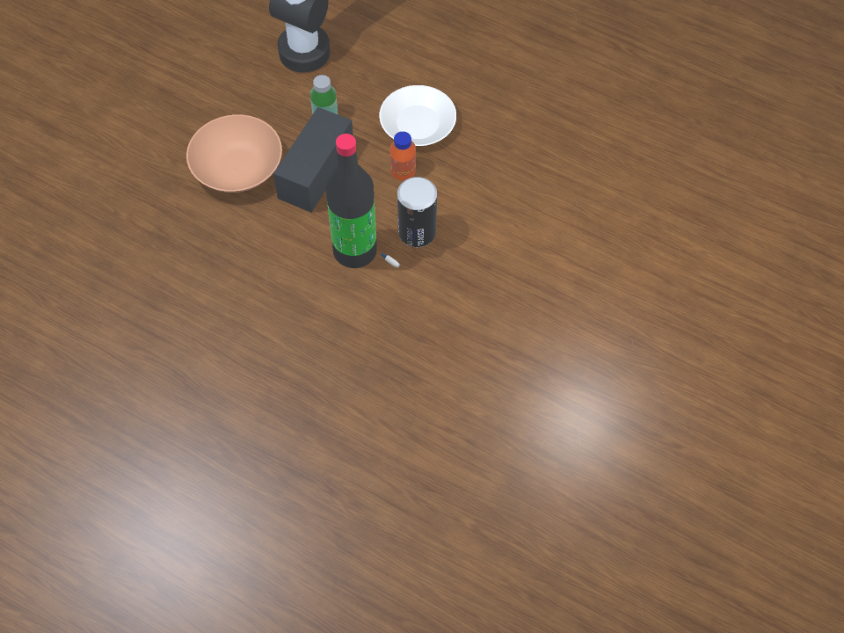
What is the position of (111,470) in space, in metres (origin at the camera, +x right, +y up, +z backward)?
(-0.483, -0.240, -1.816)

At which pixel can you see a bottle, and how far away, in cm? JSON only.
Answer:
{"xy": [351, 207], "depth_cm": 184.0}

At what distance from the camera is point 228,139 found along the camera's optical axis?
2.115 metres

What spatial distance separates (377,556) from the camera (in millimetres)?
1752

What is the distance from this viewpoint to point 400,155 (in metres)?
2.028

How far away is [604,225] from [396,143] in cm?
39.0

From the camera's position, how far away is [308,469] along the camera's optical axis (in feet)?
5.969

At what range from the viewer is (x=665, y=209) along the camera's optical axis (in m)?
2.060

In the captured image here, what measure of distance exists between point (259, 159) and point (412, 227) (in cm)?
33.8

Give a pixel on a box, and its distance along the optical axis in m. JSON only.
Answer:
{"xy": [310, 160], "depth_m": 2.015}

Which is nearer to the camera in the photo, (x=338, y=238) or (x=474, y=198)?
(x=338, y=238)

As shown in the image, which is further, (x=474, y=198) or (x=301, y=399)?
(x=474, y=198)

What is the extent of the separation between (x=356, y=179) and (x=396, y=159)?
24.2 cm

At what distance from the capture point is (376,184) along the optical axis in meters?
2.084

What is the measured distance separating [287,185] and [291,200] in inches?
1.71

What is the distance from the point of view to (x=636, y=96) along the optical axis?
2.185m

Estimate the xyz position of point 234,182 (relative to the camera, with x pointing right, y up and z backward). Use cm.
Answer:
(-33.4, 23.9, -208.0)

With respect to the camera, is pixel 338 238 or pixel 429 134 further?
pixel 429 134

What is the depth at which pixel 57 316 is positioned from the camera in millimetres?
1950
